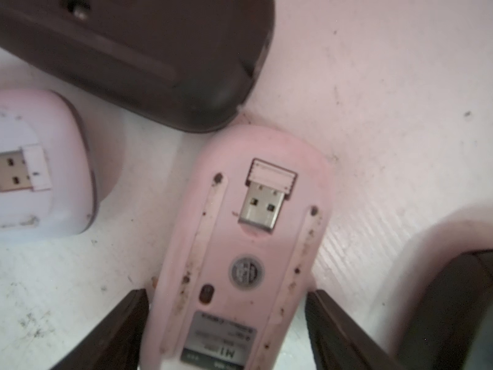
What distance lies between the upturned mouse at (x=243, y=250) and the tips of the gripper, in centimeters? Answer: 3.7 cm
